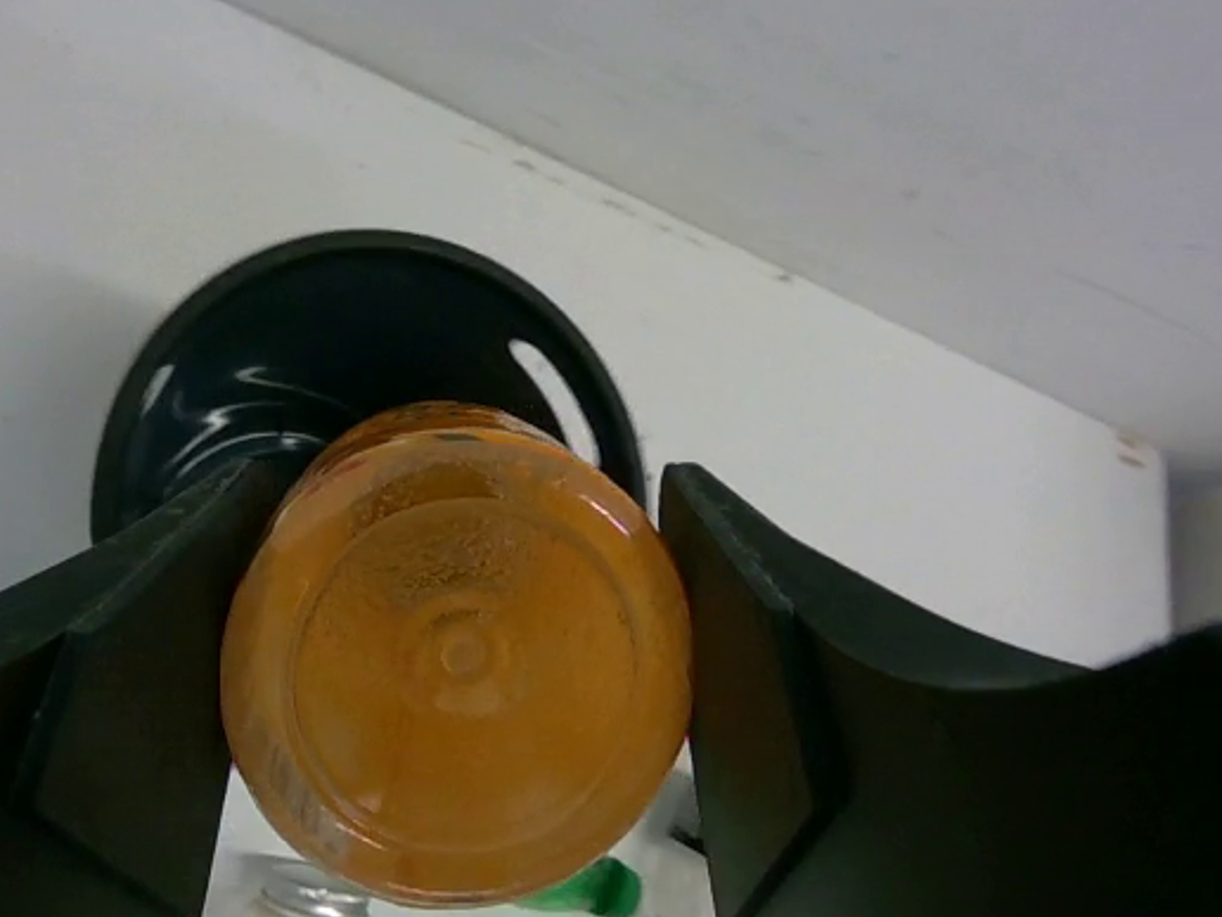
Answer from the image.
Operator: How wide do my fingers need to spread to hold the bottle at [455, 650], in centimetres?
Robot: About 6.3 centimetres
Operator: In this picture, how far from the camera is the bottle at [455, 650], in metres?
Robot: About 0.125 metres
